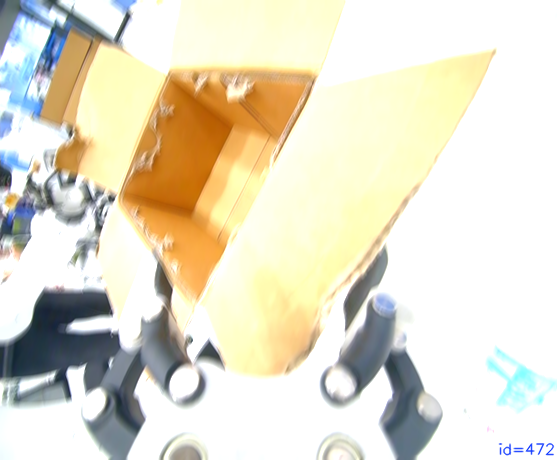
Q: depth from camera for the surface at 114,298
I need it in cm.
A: Roughly 30.1 centimetres.
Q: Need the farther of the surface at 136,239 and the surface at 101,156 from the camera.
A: The surface at 101,156 is the farther one.
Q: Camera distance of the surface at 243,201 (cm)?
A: Maybe 41.2 centimetres.
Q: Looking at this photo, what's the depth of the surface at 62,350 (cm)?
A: 71.7 centimetres, roughly.
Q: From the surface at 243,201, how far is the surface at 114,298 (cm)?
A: That's roughly 25.5 centimetres.
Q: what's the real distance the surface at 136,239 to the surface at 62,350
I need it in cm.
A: Roughly 82.7 centimetres in a straight line.
